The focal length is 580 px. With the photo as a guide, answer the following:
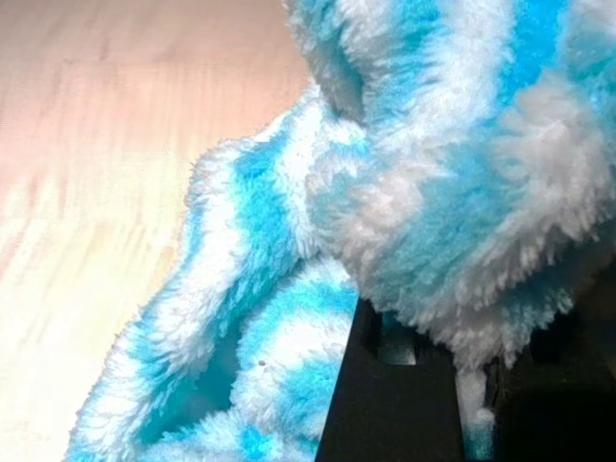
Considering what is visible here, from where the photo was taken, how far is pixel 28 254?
15.86 inches

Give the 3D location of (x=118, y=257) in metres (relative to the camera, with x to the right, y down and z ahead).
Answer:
(-0.121, 0.017, 0.401)

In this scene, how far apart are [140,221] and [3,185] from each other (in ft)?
0.315

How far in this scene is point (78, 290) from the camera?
0.393 m

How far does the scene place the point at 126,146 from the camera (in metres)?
0.436

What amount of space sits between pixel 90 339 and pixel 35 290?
49 mm

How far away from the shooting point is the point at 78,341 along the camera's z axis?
38.0cm

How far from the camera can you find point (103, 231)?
40.9 cm

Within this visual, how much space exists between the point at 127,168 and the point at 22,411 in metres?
0.166

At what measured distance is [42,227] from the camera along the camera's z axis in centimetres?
41.1

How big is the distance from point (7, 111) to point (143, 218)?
0.443 ft

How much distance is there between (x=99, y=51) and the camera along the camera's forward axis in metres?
0.473

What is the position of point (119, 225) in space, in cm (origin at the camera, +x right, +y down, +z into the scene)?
(-12.3, -0.4, 41.0)

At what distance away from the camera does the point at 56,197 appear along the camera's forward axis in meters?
0.420

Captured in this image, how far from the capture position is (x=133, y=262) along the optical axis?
15.65 inches

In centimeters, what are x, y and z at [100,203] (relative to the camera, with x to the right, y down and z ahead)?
(-13.8, -1.9, 41.8)
